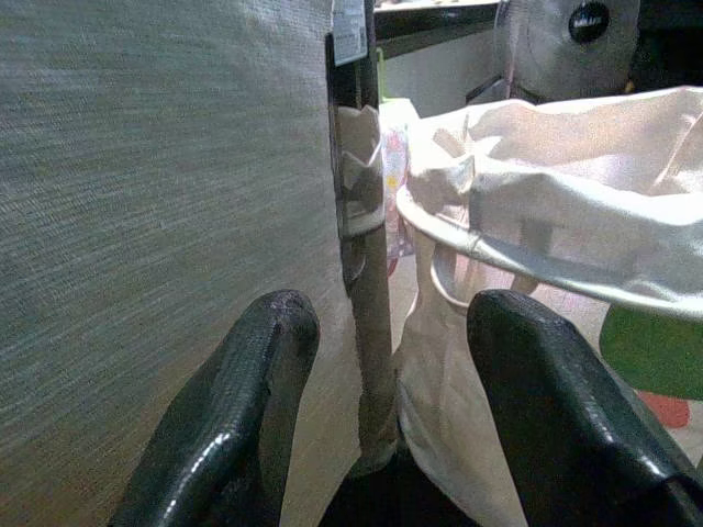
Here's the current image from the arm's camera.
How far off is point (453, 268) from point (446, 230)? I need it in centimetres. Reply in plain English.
Estimated: 3.0 centimetres.
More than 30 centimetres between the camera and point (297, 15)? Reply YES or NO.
NO
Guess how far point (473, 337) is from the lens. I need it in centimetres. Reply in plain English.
Estimated at 10.5 centimetres.
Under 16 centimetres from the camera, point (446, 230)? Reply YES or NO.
NO
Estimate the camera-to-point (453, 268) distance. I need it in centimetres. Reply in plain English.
Depth: 34.2 centimetres.
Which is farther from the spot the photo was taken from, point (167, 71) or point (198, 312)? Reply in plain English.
Point (198, 312) is more distant.
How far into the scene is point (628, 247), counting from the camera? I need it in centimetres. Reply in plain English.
Roughly 25.2 centimetres.
